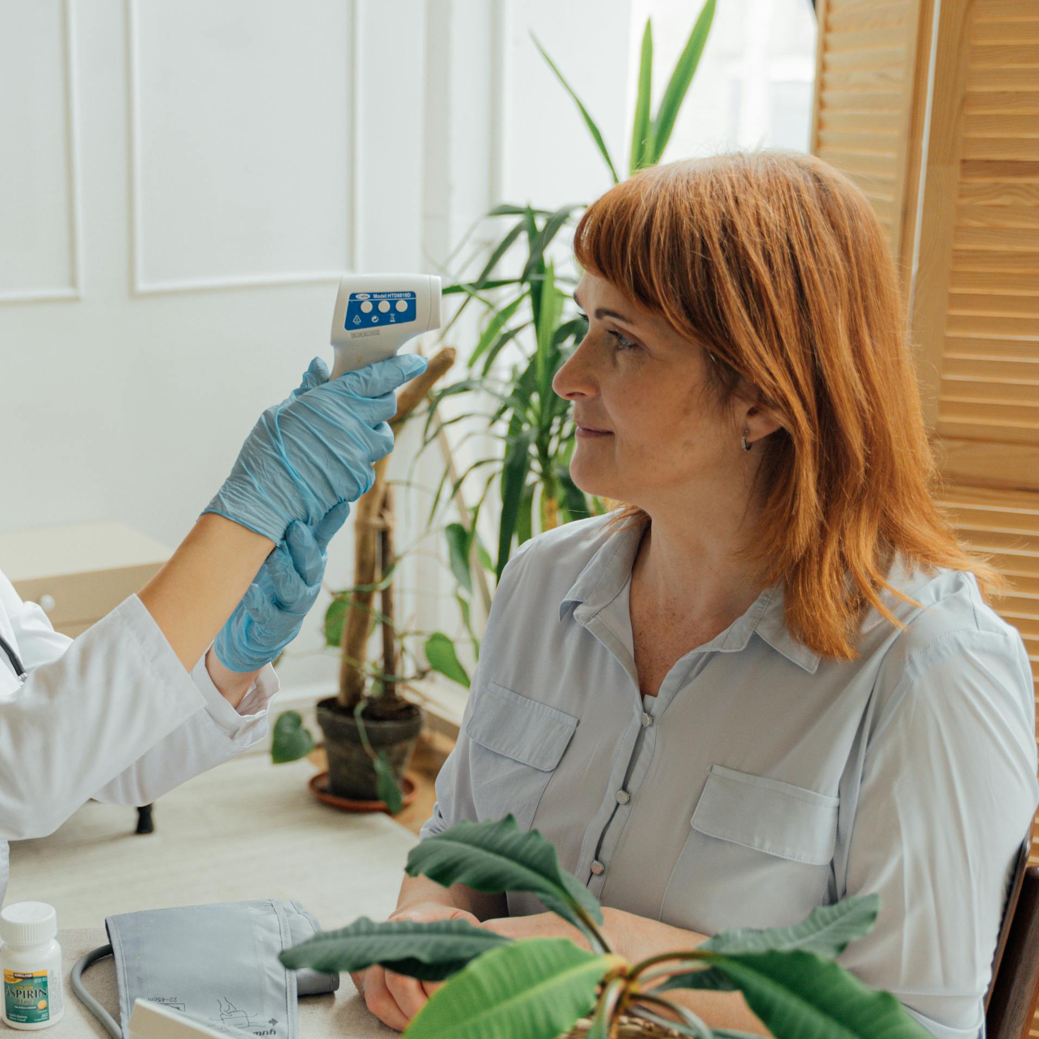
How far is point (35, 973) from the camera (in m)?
1.239
